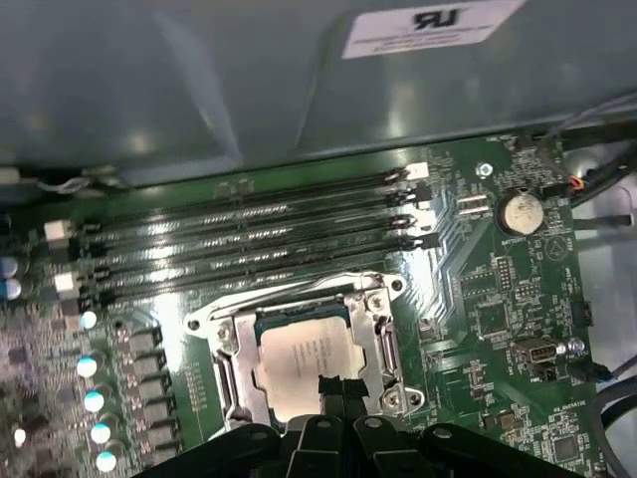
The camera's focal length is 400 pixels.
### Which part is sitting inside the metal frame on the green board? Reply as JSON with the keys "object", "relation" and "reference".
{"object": "processor", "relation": "in", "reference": "metal frame"}

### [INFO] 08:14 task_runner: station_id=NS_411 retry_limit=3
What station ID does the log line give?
NS_411

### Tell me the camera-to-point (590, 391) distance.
8.0 inches

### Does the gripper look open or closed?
It looks closed.

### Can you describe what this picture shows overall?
A black gripper reaches in from the bottom edge over a green circuit board. The board is crowded with electronic parts and has some dark cables along its right side. A grey surface with a white label runs across the top.

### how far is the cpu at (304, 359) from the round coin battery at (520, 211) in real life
4.9 inches

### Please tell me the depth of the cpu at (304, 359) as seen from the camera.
6.9 inches

